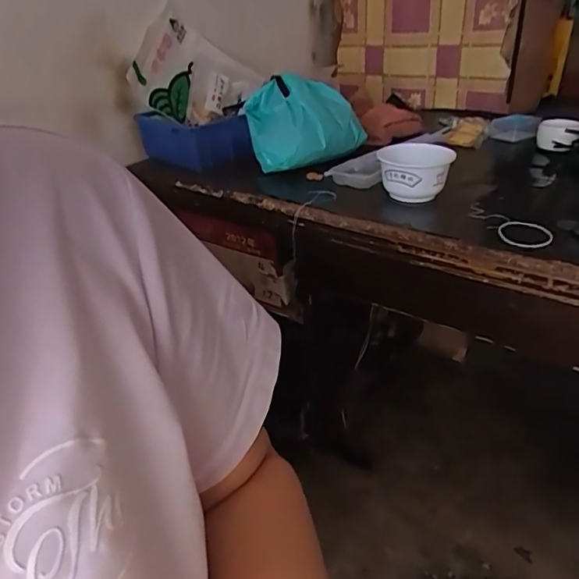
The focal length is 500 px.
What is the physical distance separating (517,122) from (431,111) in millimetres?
211

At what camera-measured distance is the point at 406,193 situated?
2.415 feet

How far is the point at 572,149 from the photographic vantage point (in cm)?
92.4

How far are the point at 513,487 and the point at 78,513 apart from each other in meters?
1.356

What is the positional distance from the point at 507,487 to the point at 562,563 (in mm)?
279

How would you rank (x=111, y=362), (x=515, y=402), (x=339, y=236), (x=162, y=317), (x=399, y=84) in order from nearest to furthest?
(x=111, y=362)
(x=162, y=317)
(x=339, y=236)
(x=399, y=84)
(x=515, y=402)

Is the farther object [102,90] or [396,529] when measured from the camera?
[396,529]

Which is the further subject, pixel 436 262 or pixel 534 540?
pixel 534 540

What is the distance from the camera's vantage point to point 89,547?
0.526ft

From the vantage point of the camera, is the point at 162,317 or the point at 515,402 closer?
the point at 162,317

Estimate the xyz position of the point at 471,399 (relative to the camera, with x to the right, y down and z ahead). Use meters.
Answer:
(0.499, 0.302, 1.356)

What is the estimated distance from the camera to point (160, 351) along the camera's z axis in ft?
0.712

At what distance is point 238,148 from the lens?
0.868 meters

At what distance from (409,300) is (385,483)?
26.75 inches

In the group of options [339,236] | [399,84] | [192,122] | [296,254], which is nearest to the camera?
[339,236]

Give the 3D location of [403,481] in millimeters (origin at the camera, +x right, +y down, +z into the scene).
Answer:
(277, 469, 1208)

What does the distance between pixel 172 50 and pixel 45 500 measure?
38.41 inches

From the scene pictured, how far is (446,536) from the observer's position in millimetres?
1040

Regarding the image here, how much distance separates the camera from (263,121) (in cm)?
87.1

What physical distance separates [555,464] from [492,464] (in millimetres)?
160

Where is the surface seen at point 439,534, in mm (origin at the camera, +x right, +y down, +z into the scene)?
(319, 520, 1053)

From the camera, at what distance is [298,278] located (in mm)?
846

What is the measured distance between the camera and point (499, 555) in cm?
102.2
